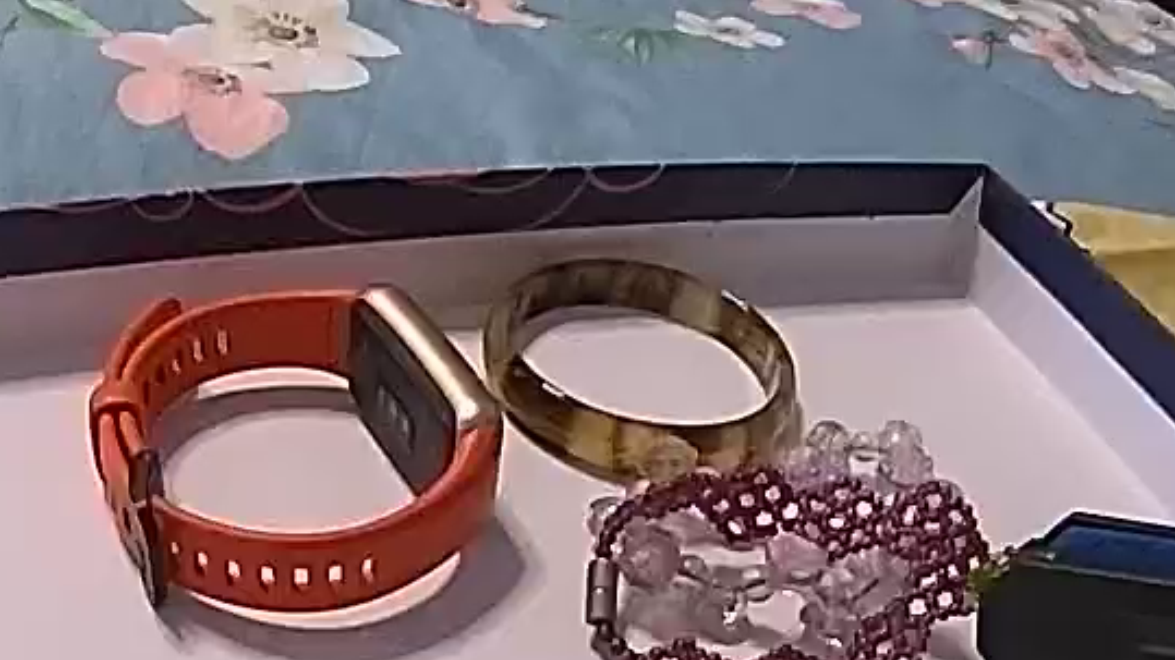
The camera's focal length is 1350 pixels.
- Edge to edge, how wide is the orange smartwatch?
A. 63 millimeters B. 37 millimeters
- A. 63 millimeters
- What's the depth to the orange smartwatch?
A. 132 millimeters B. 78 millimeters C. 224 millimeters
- C. 224 millimeters
